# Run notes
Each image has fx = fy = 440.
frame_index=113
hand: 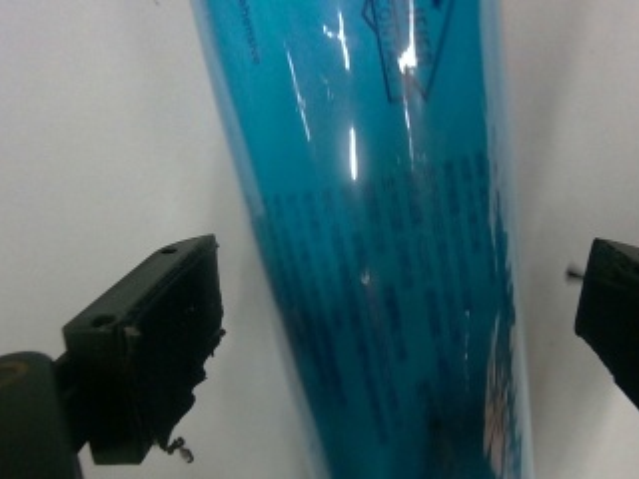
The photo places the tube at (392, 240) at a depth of 0.07 m.
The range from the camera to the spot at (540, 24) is 0.12 m.
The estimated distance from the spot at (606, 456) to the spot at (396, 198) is 0.17 m.
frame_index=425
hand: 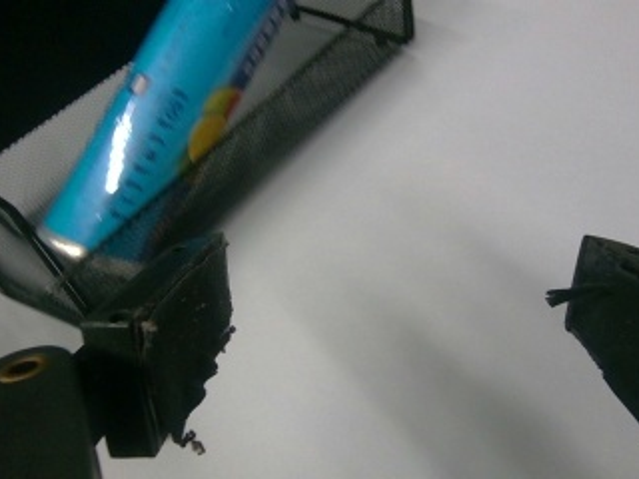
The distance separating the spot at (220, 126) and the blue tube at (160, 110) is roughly 0.03 m.
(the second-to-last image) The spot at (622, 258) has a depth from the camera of 0.08 m.
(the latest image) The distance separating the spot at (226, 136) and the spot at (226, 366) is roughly 0.13 m.
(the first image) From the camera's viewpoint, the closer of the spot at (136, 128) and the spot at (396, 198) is the spot at (396, 198).
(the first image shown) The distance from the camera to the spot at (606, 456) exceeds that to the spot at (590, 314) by 0.08 m.
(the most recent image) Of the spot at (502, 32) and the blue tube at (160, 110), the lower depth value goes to the blue tube at (160, 110).
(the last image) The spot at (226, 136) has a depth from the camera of 0.26 m.
